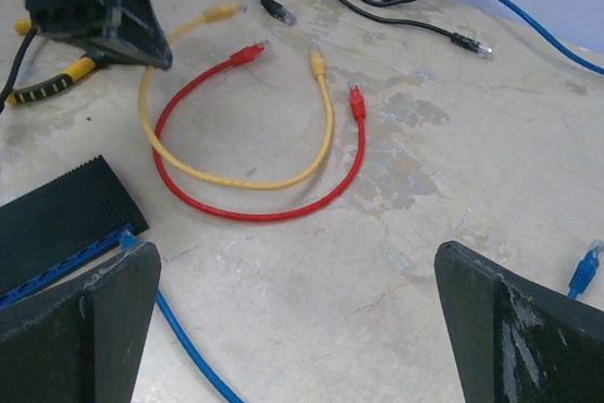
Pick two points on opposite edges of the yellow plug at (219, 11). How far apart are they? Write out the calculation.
True size: about 4.6 cm
Edge pixels: (203, 16), (244, 6)
Size in pixels = sqrt((244 - 203)^2 + (16 - 6)^2) = 42 px
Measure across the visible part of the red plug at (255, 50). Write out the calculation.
True size: about 4.3 cm
Edge pixels: (231, 63), (269, 44)
Size in pixels = sqrt((269 - 231)^2 + (63 - 44)^2) = 42 px
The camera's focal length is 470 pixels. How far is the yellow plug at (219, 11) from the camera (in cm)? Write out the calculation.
Distance from the camera = focal length * true size / size in pixels = 470 * 4.6 / 42 = 51.5 cm
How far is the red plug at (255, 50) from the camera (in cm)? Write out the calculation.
Distance from the camera = focal length * true size / size in pixels = 470 * 4.3 / 42 = 48.1 cm
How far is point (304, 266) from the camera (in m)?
0.360
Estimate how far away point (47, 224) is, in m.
0.340
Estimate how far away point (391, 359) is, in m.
0.325
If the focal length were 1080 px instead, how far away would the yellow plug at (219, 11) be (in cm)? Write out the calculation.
Distance from the camera = focal length * true size / size in pixels = 1080 * 4.6 / 42 = 118.3 cm
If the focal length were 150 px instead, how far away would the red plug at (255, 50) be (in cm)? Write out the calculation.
Distance from the camera = focal length * true size / size in pixels = 150 * 4.3 / 42 = 15.4 cm
